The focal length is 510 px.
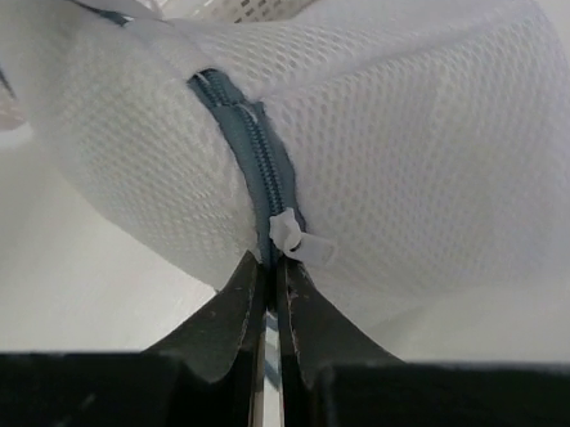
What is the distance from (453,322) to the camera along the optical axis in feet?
0.935

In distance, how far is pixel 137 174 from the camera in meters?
0.142

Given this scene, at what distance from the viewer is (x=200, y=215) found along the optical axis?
0.456 ft

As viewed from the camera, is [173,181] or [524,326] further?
[524,326]

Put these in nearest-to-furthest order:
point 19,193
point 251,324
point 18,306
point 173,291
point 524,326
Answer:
point 251,324 → point 524,326 → point 173,291 → point 18,306 → point 19,193

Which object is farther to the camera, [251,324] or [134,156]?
[134,156]

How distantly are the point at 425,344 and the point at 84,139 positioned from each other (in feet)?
0.716

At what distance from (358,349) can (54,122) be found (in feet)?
0.380

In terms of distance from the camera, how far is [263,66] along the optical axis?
12.6cm

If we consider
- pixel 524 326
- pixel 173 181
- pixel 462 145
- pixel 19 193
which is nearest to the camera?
pixel 173 181

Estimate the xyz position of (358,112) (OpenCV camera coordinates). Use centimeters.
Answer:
(2.0, -2.8, 13.6)

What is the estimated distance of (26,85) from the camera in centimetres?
14.5

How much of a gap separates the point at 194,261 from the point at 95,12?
76 millimetres

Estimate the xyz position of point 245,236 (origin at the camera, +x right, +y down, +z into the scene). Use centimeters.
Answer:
(-1.1, 0.6, 13.6)

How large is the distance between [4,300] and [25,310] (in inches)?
0.97

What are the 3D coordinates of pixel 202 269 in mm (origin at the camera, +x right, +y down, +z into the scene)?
(-26, 17, 158)

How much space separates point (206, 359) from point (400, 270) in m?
0.104

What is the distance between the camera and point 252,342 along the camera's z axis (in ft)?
0.278

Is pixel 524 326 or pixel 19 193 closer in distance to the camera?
pixel 524 326

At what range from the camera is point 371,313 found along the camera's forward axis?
0.170m

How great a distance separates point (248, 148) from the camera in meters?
0.121

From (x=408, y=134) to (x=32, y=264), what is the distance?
353 mm

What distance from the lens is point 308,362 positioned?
7.1 cm
